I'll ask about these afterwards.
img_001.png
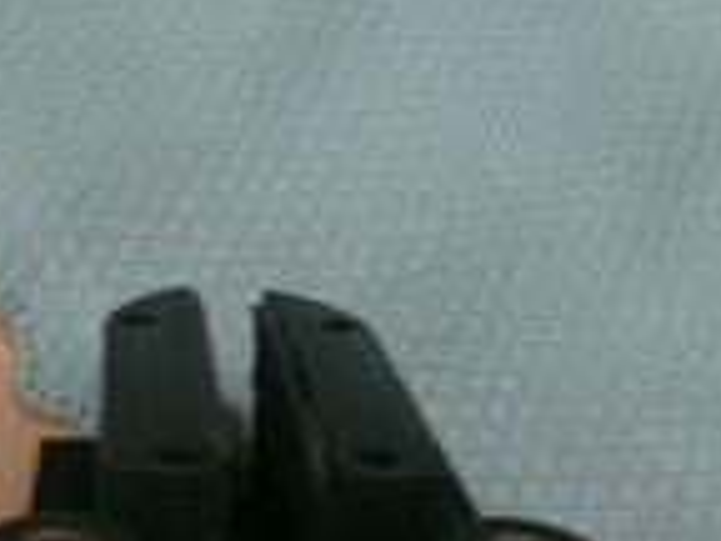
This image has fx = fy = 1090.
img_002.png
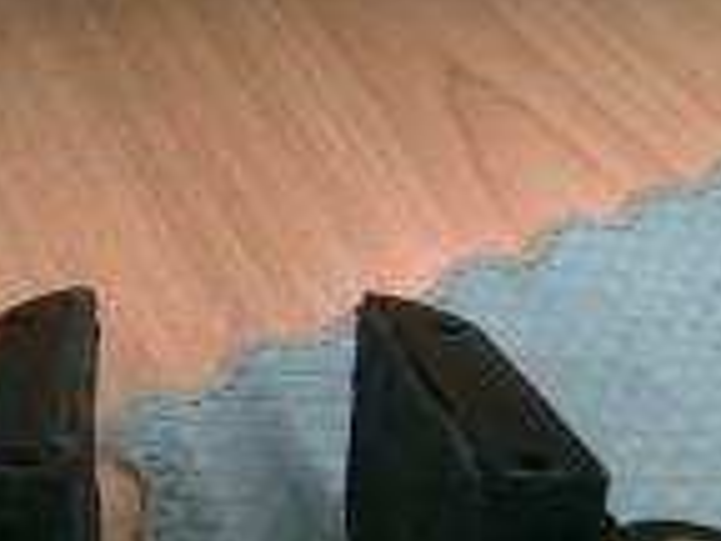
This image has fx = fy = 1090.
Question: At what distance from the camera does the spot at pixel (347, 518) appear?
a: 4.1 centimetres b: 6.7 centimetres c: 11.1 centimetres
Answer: c

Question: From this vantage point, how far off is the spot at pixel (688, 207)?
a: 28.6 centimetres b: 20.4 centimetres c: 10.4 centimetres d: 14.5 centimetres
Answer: d

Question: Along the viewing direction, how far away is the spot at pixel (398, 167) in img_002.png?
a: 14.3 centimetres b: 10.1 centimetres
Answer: a

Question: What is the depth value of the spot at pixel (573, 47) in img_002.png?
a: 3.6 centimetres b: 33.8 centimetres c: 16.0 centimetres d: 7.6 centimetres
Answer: c

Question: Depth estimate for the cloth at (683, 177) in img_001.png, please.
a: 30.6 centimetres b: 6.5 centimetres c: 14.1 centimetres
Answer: c

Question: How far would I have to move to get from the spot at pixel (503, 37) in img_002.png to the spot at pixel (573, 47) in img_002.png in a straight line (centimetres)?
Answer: 0.9 centimetres

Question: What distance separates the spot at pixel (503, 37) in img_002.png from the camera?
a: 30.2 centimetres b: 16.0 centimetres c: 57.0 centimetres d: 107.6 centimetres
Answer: b

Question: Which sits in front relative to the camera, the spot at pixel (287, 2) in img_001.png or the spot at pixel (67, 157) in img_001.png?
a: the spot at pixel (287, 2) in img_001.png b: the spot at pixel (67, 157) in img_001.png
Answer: b

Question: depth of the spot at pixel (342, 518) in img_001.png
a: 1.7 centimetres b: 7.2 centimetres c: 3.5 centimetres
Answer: b

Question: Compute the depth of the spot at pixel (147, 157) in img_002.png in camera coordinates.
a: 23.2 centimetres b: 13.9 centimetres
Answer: b

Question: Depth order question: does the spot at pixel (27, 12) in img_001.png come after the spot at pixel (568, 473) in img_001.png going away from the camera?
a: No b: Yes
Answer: b

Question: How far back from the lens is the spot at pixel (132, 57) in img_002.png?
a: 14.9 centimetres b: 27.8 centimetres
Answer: a

